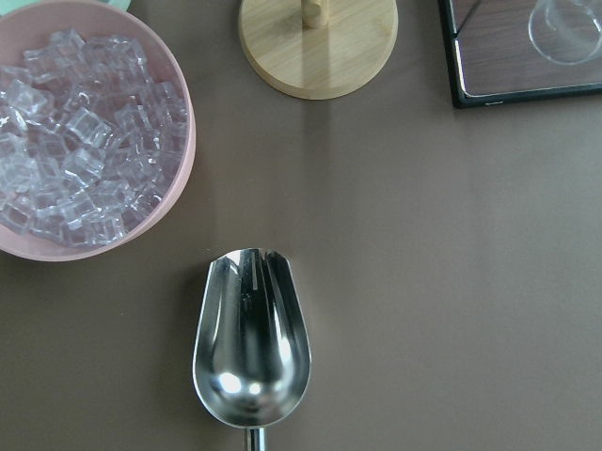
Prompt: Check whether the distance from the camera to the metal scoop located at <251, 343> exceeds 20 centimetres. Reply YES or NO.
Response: YES

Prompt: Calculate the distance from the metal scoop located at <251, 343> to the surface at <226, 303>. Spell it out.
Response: Four centimetres

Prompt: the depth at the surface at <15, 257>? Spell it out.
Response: Forty-one centimetres

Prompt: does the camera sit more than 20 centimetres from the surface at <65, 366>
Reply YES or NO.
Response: YES

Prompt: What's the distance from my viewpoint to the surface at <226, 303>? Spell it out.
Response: Thirty-eight centimetres

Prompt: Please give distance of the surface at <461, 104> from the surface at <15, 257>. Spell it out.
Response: Forty-four centimetres

